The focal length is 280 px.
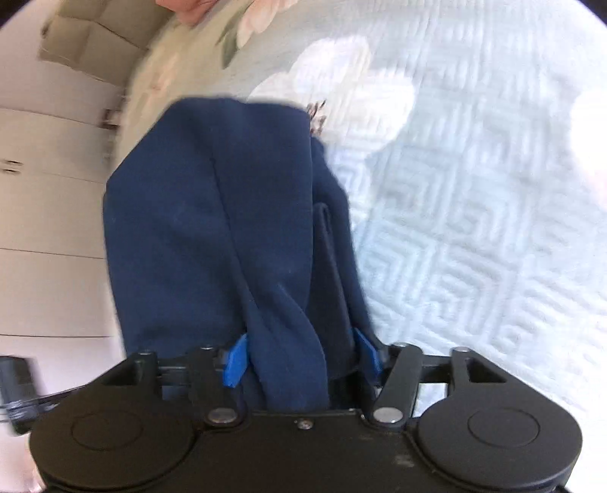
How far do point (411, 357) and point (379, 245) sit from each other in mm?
109

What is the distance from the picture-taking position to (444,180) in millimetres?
157

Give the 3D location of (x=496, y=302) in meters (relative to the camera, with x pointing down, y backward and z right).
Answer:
(0.021, -0.133, 0.106)

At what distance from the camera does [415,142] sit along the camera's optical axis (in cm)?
16.9

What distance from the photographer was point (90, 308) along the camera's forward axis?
3.348 feet

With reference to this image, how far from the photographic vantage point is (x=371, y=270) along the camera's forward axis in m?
0.188

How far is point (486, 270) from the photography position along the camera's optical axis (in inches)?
5.46

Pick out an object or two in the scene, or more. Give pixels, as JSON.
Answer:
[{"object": "beige padded headboard", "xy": [83, 38]}]

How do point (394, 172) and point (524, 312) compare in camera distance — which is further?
point (394, 172)

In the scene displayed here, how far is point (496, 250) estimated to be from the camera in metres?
0.135

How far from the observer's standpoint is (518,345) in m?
0.121

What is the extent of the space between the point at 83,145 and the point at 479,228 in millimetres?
1866

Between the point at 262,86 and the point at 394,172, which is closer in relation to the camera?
the point at 394,172

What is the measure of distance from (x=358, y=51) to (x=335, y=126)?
3.42 inches

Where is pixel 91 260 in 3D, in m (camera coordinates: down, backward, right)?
(-0.022, -1.089, -1.081)

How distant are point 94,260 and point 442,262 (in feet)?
4.891

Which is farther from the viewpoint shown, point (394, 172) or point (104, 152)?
point (104, 152)

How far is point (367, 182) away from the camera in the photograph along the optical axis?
19.3 centimetres
